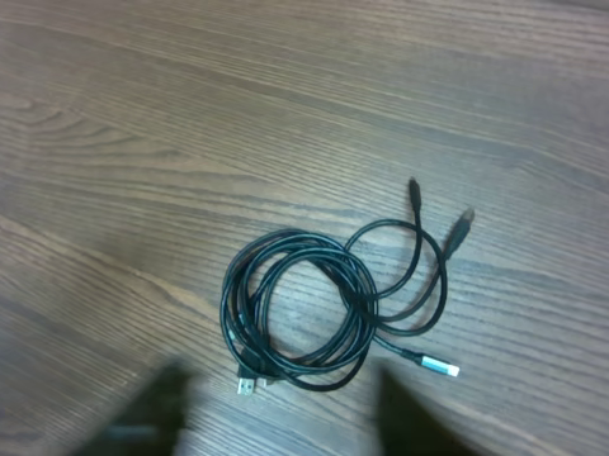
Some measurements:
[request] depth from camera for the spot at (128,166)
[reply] Roughly 399 millimeters.
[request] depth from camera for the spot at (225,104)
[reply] Roughly 404 millimeters.
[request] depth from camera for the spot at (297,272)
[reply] Roughly 359 millimeters.
